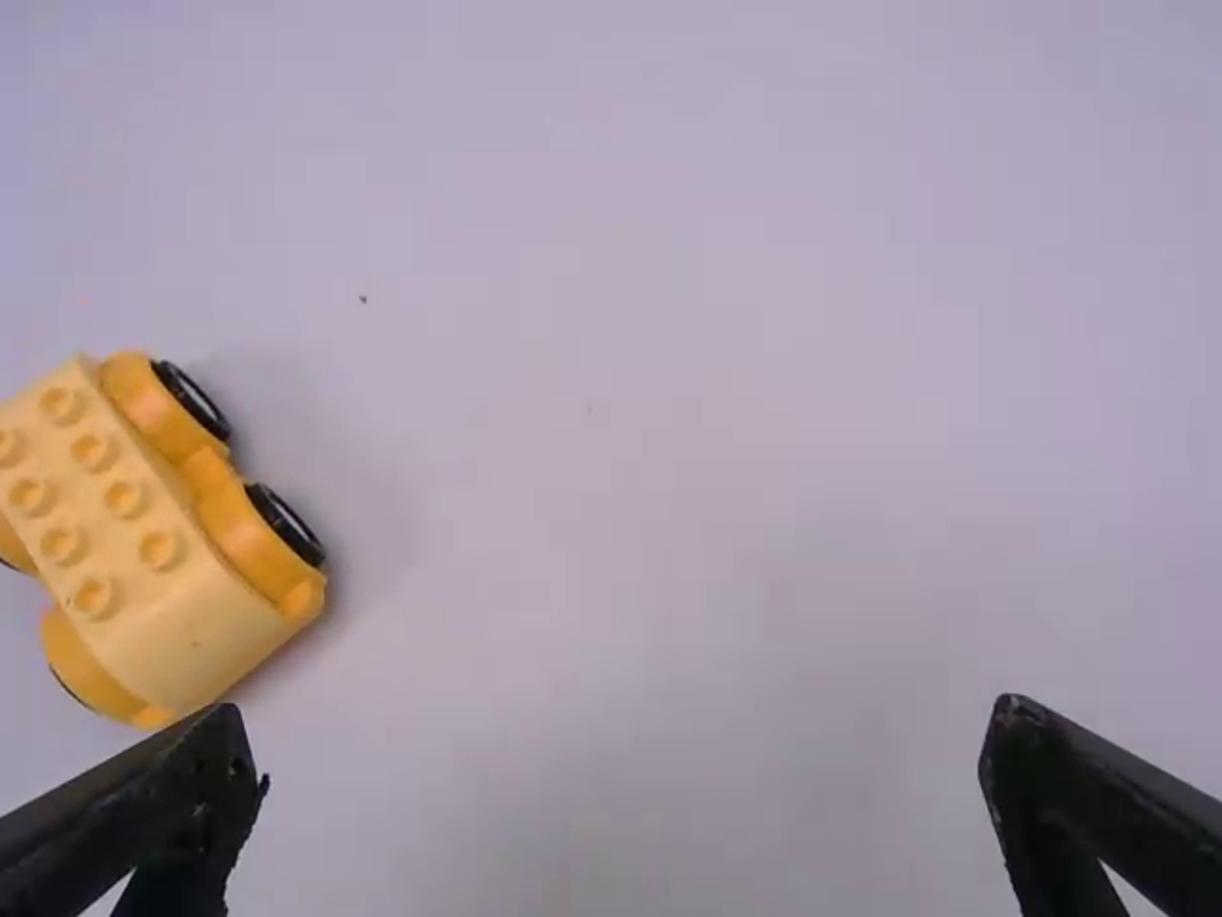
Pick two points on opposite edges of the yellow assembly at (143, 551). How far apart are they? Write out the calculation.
Physical size ≈ 8.7 cm
Edges: (23, 393), (240, 677)
Size in the image = √((240 - 23)² + (677 - 393)²) = 357 px
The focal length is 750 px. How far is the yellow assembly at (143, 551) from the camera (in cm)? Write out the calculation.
Distance from the camera = focal length × physical size / size in the image = 750 × 8.7 / 357 = 18.3 cm
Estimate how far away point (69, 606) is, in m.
0.163
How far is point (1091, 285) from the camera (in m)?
0.230
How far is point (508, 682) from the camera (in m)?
0.194
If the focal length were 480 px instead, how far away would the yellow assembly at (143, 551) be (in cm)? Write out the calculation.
Distance from the camera = focal length × physical size / size in the image = 480 × 8.7 / 357 = 11.7 cm
